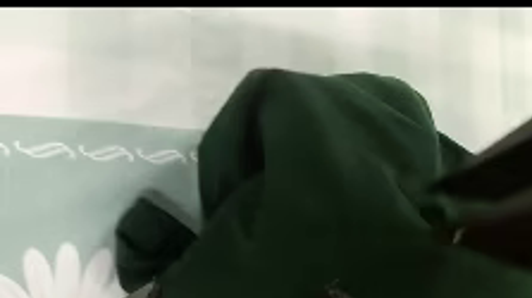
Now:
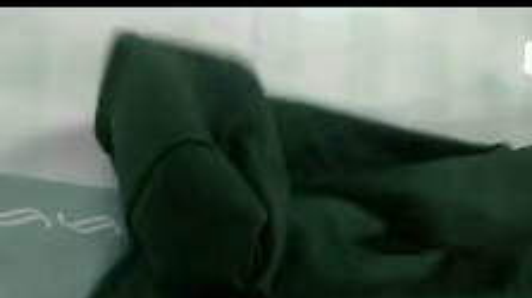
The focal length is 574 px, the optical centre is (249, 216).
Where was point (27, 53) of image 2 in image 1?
out of view
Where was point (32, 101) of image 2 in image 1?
out of view
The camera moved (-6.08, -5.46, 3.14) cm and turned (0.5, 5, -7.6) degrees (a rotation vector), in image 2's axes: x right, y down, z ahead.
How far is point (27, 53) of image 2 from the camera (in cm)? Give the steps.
Match in image 1: out of view, so can't triangulate
Depth ≈ 26.1 cm
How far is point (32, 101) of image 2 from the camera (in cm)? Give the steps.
Match in image 1: out of view, so can't triangulate
Depth ≈ 26.0 cm
